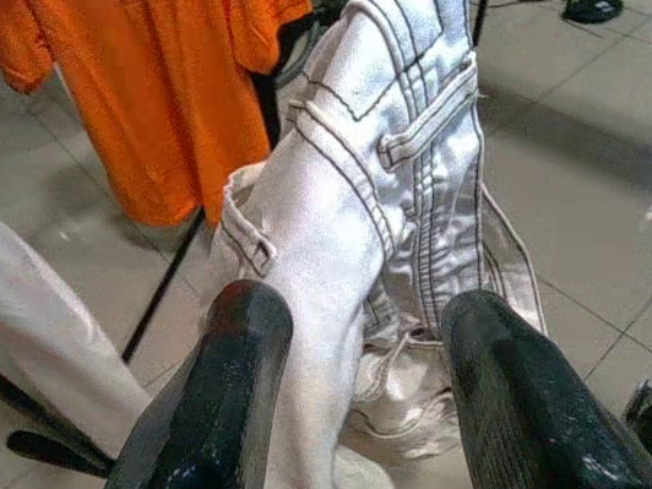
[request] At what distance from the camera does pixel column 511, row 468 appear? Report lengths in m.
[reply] I'd say 0.066 metres.
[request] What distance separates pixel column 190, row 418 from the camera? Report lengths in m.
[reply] Somewhere near 0.060 metres.
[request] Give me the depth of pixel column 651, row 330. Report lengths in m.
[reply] 0.971 metres.
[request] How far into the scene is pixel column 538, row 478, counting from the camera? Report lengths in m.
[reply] 0.060 metres or so.
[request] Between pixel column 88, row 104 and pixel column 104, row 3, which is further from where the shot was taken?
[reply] Pixel column 88, row 104 is the more distant one.
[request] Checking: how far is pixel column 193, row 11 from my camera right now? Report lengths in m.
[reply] 0.691 metres.
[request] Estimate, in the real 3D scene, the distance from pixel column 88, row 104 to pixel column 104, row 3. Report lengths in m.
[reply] Just about 0.173 metres.
